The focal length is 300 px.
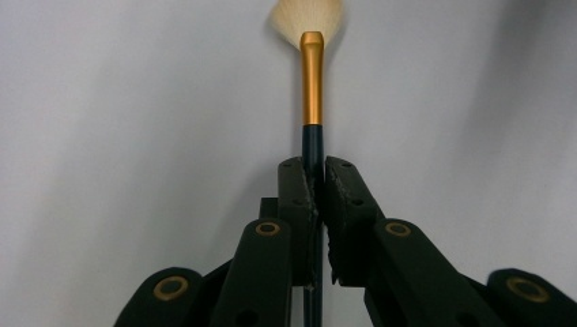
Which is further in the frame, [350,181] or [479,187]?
[479,187]

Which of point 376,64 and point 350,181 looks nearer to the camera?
point 350,181

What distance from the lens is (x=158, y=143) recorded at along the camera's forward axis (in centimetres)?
11.6

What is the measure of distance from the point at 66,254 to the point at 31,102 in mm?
62

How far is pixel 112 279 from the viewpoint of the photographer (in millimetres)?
112

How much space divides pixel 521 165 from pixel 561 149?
0.67 inches

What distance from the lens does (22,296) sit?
112 mm

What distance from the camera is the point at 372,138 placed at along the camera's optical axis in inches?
4.55

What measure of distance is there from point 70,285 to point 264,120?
0.322 feet

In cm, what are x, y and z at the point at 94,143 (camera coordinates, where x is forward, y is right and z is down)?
(11.6, -7.6, -0.8)

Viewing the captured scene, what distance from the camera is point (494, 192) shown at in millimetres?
114

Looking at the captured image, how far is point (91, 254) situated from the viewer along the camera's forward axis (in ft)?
0.37

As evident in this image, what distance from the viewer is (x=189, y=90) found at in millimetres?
117

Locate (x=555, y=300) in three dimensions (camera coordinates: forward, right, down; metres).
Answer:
(0.052, 0.048, 0.025)

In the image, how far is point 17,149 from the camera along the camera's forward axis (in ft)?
0.38

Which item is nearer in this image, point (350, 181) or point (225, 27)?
point (350, 181)

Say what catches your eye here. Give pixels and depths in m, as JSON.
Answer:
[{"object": "makeup brush", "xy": [312, 87], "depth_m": 0.093}]

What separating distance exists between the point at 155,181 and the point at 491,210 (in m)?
0.13
